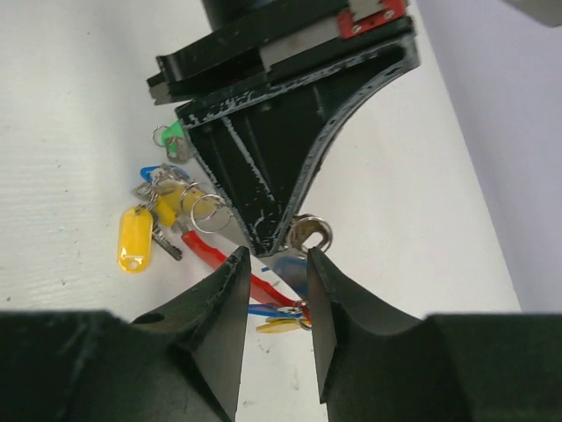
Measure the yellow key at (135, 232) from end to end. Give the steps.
True size: about 4.9 cm
Edges: (132, 273), (138, 206)
Size in pixels = sqrt((138 - 132)^2 + (273 - 206)^2) = 67 px
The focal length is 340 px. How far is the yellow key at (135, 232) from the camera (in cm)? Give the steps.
Distance = focal length * true size / size in pixels = 340 * 4.9 / 67 = 24.9 cm
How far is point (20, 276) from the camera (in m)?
0.214
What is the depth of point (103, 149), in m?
0.264
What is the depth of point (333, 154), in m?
0.410
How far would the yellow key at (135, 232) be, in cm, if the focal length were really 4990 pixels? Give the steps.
Distance = focal length * true size / size in pixels = 4990 * 4.9 / 67 = 364.9 cm
